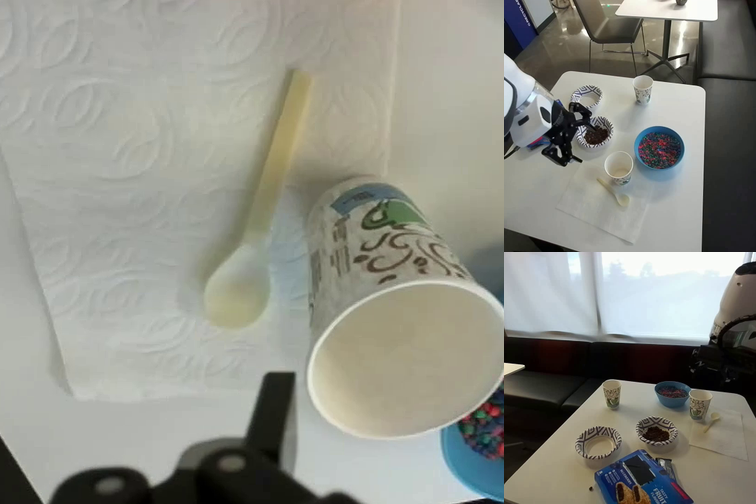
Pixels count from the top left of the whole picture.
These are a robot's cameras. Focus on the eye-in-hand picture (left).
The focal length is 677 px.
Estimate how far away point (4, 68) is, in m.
0.282
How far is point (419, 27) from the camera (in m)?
0.302
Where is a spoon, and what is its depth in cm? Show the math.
Location: (267, 195)
Edges: (223, 327), (307, 112)
Size in pixels = sqrt((307 - 223)**2 + (327 - 112)**2) = 231 px
Physical size ~ 12.5 cm
Distance = focal length * physical size / size in pixels = 677 * 12.5 / 231 = 36.6 cm
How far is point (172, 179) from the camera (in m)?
0.326
